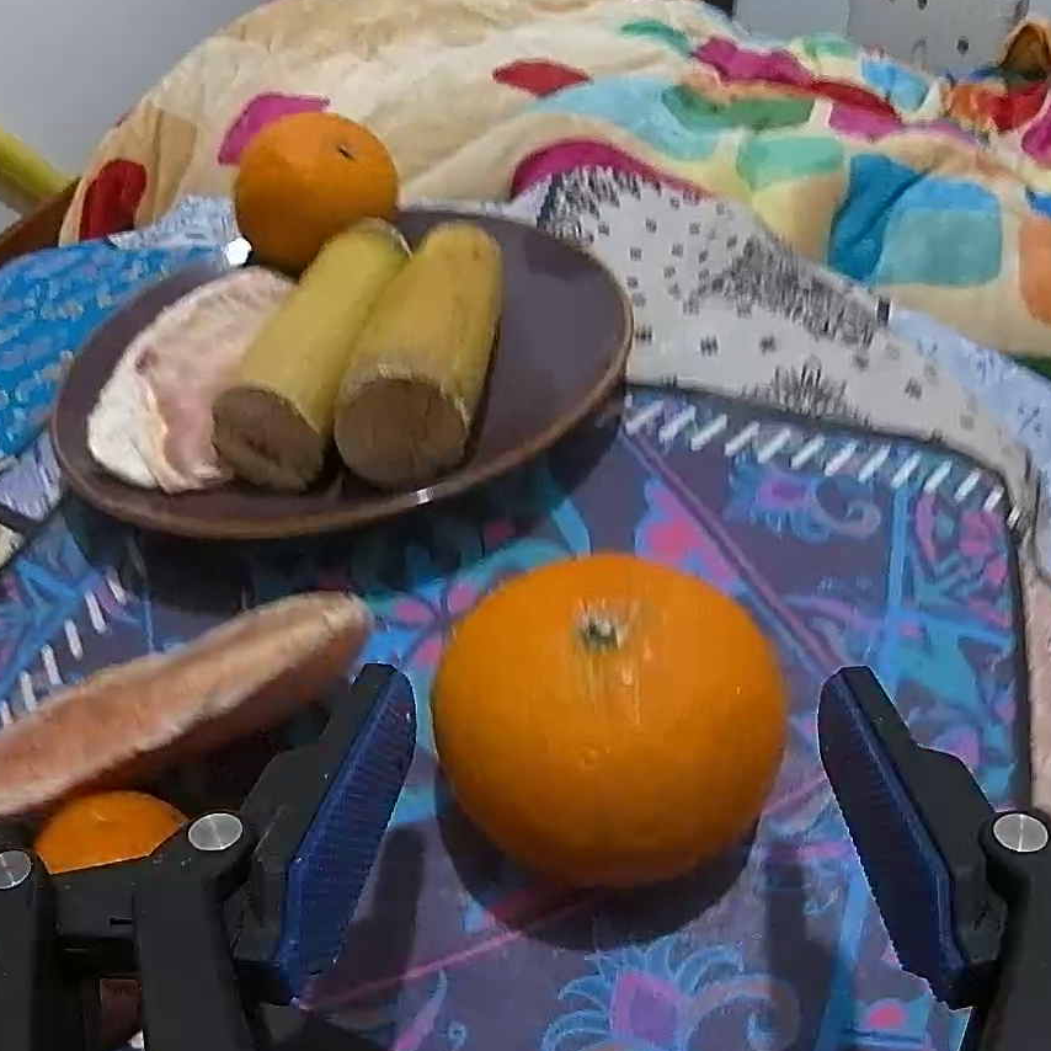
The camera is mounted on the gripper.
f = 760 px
Prompt: Give me the width of the large orange, please. Report lengths in meters. Just the number.
Response: 0.060

Prompt: What's the z-distance of the pomelo wedge from the camera (meters)? Just the number.
Response: 0.190

Prompt: In the actual world, the large orange at (611,715) is how far from the pomelo wedge at (143,407) (meters)? Just the number.
Response: 0.166

Prompt: Which object lies further away from the lens, the large orange or the dark brown plate?
Response: dark brown plate

